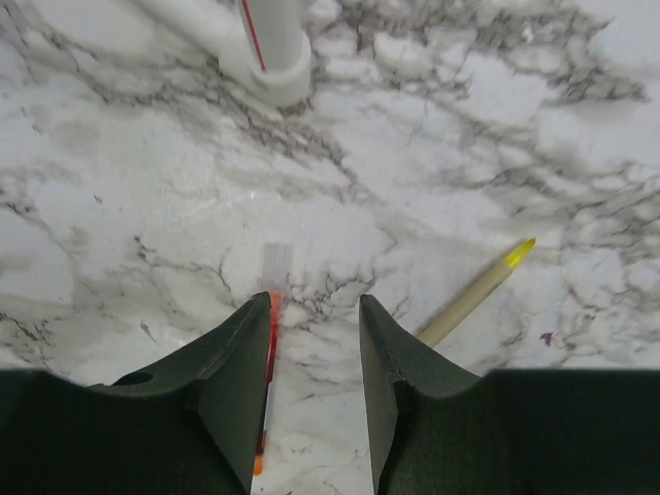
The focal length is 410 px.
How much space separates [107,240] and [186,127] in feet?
0.273

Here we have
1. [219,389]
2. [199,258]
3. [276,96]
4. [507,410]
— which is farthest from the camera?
[199,258]

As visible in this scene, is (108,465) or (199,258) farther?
(199,258)

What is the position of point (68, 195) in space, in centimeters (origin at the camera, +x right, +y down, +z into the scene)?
(-15.9, -3.4, 24.0)

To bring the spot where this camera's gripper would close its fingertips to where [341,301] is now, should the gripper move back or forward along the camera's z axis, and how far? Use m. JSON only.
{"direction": "forward", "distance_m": 0.103}

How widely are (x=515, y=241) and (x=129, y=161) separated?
245mm

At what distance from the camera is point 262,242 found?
248 millimetres

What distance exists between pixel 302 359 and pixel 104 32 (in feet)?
0.758

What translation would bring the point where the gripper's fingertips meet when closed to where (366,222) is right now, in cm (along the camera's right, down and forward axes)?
(2.7, -3.8, 10.3)

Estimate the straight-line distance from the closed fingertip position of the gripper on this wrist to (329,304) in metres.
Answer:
0.103

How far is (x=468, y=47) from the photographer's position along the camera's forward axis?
0.255m

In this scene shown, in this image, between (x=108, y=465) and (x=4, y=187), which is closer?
(x=108, y=465)

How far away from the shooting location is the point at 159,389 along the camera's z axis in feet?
0.212

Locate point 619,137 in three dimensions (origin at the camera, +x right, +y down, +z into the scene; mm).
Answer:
(187, -75, 262)

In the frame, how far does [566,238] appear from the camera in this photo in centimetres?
26.1

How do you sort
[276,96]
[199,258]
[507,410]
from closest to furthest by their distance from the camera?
[507,410] → [276,96] → [199,258]

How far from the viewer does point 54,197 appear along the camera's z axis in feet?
0.786

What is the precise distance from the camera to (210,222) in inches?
9.68

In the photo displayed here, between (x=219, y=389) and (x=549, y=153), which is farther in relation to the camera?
(x=549, y=153)

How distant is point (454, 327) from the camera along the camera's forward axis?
0.250m

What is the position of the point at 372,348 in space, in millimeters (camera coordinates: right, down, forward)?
(10, 23, 98)

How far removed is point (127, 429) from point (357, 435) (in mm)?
229

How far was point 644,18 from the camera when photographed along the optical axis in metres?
0.262

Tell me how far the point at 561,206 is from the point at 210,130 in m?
0.227

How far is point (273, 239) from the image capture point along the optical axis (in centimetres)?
24.9

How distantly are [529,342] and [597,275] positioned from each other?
0.208ft

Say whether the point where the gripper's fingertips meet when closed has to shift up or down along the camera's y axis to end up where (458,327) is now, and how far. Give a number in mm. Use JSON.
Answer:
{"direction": "down", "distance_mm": 29}
